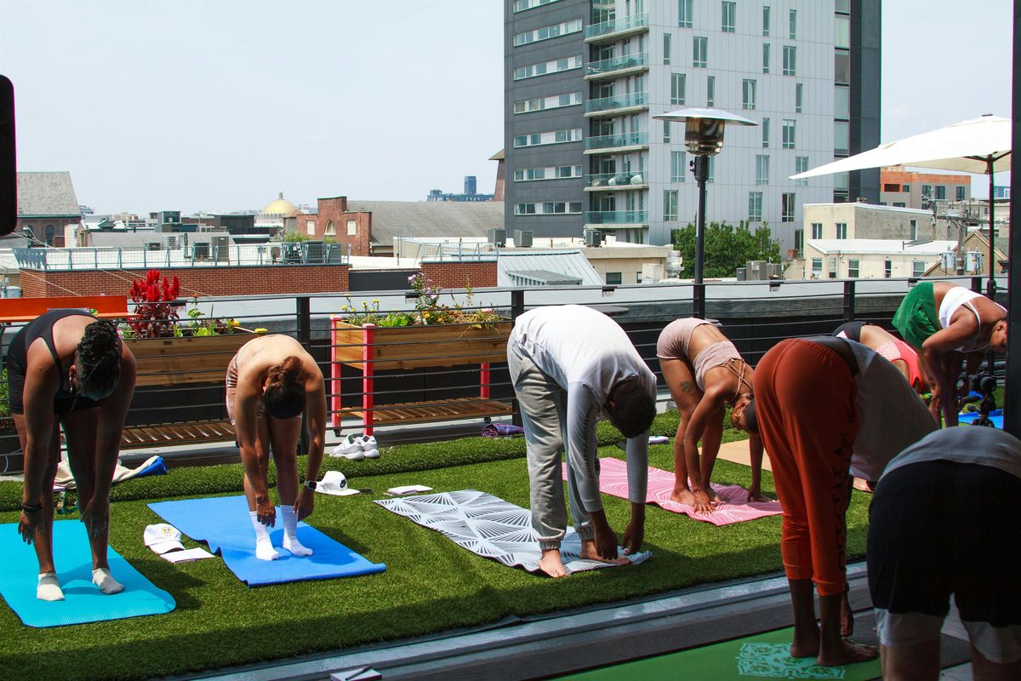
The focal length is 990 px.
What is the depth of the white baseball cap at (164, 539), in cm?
573.0
